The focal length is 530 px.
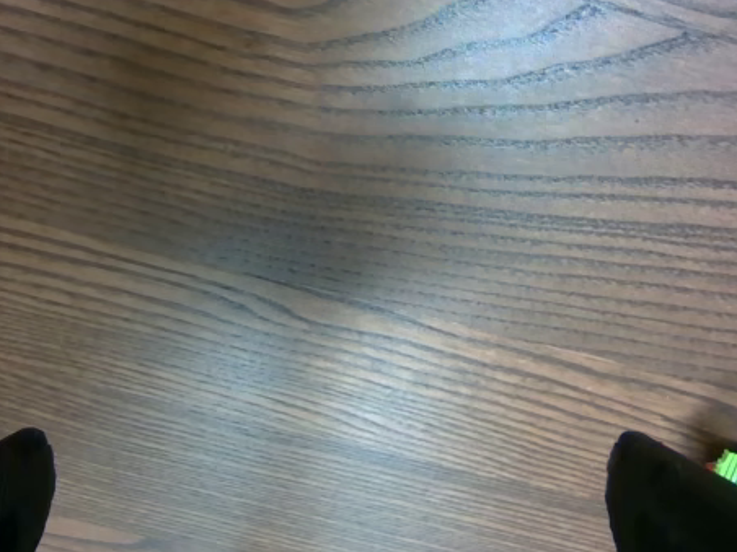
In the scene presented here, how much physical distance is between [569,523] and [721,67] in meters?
0.209

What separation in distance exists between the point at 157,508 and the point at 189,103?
0.675 ft

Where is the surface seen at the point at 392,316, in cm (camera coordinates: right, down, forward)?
(0.9, 1.7, 22.0)

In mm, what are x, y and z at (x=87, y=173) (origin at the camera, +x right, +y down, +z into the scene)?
(-108, -39, 194)

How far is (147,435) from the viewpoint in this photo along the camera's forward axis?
0.246 m

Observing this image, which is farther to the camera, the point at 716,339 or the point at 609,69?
the point at 716,339

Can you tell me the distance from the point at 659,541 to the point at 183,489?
0.235 metres

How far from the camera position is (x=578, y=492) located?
0.259 metres

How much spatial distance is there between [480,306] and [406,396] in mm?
53

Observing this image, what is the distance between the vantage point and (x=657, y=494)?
8.0cm

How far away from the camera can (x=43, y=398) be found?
237 mm

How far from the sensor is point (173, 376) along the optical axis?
232 mm

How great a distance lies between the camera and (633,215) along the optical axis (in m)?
0.203

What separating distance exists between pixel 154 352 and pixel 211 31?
0.441ft

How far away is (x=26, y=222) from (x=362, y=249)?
0.445ft

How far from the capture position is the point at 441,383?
0.234 metres

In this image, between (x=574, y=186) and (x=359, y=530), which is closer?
(x=574, y=186)

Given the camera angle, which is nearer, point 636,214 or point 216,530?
point 636,214

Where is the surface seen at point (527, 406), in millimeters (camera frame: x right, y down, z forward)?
(69, 57, 239)

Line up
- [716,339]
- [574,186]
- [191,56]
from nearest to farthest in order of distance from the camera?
[191,56], [574,186], [716,339]

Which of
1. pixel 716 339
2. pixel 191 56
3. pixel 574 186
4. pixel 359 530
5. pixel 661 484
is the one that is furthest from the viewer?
pixel 359 530

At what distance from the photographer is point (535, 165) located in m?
0.195

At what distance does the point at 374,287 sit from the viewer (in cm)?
21.5
